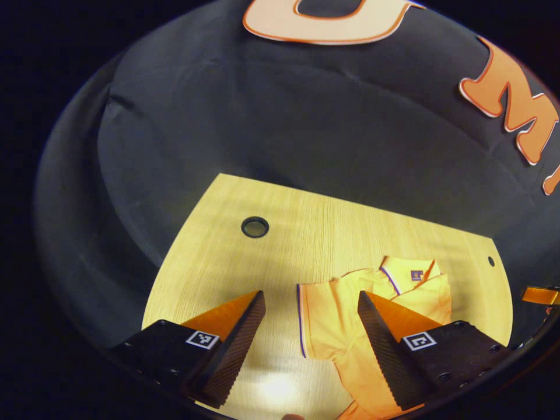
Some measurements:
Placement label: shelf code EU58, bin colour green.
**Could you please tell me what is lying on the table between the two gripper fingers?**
A yellow-orange shirt

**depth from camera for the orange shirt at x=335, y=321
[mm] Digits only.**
246

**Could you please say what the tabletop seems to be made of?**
It seems to be made of light-coloured wood or a wood-look laminate.

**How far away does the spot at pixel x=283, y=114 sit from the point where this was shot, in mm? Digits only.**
317

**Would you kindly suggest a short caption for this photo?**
Robot gripper reaching over a tabletop

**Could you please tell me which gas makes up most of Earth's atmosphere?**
Nitrogen

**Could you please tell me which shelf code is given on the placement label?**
The shelf code given is EU58.

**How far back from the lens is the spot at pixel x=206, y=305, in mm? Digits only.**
251

